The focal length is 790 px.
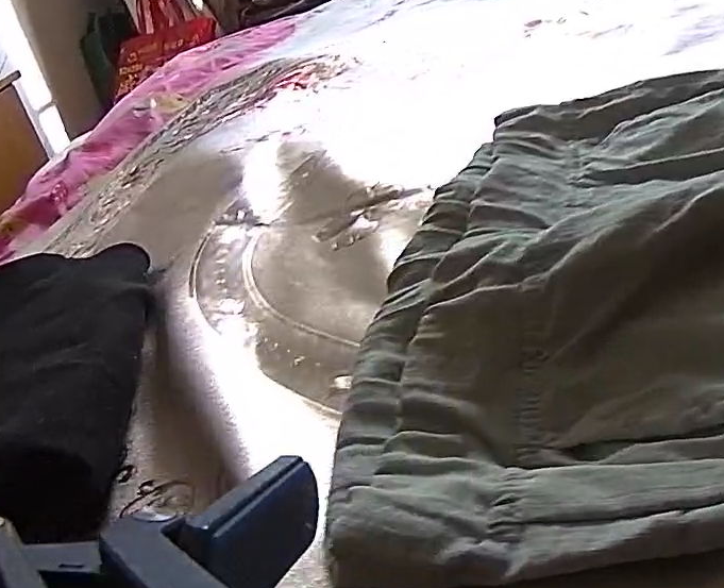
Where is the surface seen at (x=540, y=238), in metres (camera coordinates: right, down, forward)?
(0.061, -0.019, 0.267)

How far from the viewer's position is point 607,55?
1.769 ft

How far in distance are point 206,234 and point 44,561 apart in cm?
38.3

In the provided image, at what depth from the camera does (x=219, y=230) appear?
467 millimetres

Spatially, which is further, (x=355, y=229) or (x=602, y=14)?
(x=602, y=14)

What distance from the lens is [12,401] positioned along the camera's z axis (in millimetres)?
336

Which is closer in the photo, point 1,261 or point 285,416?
point 285,416

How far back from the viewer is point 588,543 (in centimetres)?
17.1

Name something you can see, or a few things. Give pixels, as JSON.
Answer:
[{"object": "floral bedspread", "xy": [444, 56]}]

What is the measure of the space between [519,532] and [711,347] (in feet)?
0.278

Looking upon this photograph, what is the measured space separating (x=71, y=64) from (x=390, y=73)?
2174mm

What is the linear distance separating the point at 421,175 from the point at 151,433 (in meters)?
0.206

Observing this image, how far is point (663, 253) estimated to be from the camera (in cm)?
24.4

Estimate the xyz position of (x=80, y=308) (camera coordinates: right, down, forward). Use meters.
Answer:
(-0.156, 0.008, 0.416)

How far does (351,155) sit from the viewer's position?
0.518 meters

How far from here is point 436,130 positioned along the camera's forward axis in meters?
0.512

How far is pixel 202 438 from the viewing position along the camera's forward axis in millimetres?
302

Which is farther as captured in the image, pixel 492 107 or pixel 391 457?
pixel 492 107
